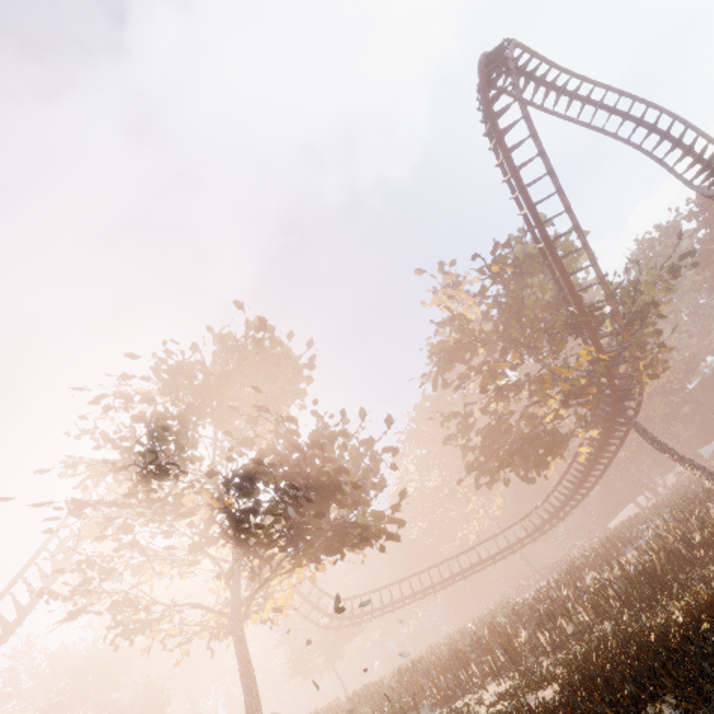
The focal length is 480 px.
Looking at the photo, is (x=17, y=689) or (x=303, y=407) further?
(x=17, y=689)

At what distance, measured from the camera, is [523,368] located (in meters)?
66.2

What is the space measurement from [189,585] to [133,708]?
52.2 ft

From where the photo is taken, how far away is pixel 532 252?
1156 inches

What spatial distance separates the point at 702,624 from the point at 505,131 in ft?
66.9

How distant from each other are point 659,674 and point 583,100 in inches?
1247

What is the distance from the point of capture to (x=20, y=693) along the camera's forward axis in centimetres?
4388

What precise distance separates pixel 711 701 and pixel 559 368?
19795mm

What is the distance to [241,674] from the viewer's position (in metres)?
13.6

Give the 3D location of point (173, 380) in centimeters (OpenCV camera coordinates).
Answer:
(-613, 85, 1649)

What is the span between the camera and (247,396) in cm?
1794

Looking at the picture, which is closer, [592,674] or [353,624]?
[592,674]

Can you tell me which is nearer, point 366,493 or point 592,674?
point 592,674

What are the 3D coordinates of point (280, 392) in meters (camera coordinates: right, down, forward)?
(-2.94, 1.46, 18.93)

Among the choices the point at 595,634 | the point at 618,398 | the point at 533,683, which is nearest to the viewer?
the point at 533,683

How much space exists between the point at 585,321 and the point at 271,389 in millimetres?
15091

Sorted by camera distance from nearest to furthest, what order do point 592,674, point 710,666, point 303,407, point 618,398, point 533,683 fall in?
point 710,666 < point 592,674 < point 533,683 < point 303,407 < point 618,398

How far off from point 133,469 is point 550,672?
13707 mm

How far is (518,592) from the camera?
49.5 meters

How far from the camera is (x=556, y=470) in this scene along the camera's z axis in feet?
236

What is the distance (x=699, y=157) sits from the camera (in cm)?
2626

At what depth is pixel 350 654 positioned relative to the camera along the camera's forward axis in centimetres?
7088

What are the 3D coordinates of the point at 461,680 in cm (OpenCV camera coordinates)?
(421, 1298, 1835)
